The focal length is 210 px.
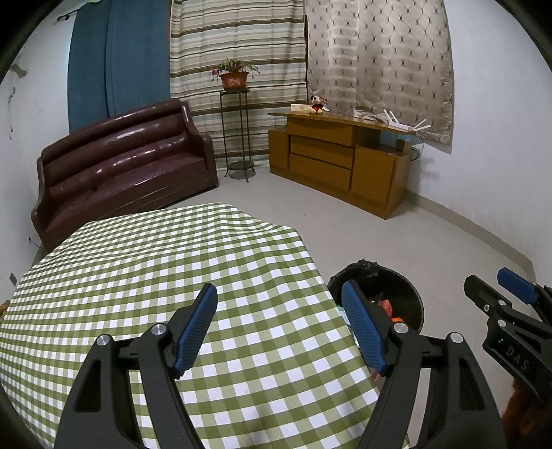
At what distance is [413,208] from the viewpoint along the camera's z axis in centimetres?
150.3

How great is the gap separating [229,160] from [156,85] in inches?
47.42

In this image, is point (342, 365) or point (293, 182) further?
point (293, 182)

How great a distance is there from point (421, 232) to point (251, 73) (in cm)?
205.3

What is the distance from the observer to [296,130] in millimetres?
1573

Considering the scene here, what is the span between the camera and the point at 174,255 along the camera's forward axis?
30.4 cm

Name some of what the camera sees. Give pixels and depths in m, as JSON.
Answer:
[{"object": "dark red sofa", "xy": [124, 166], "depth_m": 1.453}, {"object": "wooden cabinet", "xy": [338, 162], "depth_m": 1.446}, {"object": "tall plant stand", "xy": [241, 165], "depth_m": 2.013}, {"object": "bin", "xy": [409, 294], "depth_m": 0.363}, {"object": "green checked tablecloth", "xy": [173, 263], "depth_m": 0.289}]

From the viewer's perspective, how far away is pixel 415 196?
1506mm

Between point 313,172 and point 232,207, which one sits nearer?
point 232,207

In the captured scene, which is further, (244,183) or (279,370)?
(244,183)

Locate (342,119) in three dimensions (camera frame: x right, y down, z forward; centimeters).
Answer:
(41.1, -73.8, 121.4)

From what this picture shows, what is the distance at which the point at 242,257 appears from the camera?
0.302m

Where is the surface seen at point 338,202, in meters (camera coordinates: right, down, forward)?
(0.447, -0.223, 1.575)

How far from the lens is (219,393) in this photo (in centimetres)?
14.7

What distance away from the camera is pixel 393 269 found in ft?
3.259

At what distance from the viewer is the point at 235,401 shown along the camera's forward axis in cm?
14.1

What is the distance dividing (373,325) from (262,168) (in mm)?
2243

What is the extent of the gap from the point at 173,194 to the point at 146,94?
1171 millimetres
